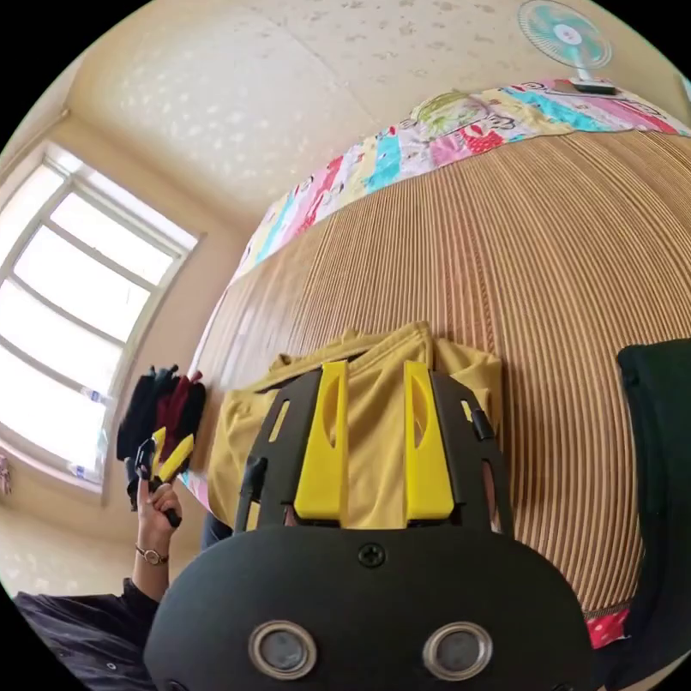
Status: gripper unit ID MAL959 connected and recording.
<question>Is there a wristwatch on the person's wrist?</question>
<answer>Yes, there is.</answer>
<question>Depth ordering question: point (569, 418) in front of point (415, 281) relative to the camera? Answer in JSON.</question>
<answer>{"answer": true}</answer>
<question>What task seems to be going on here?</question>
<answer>Someone seems to be folding or sorting clothes with hand-held grippers.</answer>
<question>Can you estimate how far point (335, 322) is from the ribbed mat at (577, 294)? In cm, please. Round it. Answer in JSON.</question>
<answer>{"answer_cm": 38}</answer>
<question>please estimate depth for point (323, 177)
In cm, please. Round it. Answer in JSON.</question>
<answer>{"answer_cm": 113}</answer>
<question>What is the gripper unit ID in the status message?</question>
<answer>The gripper unit ID is MAL959.</answer>
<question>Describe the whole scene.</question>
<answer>A black gripper with yellow fingers is over a mustard-yellow garment on a bed covered by a brown ribbed mat. Other dark clothes lie on either side, and a person's hand on the left holds a second yellow and black gripper. A bright window is on the left, and a fan stands near the patterned wall beyond a colourful striped cloth.</answer>
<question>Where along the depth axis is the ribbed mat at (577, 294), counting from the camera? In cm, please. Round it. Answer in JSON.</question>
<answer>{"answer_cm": 19}</answer>
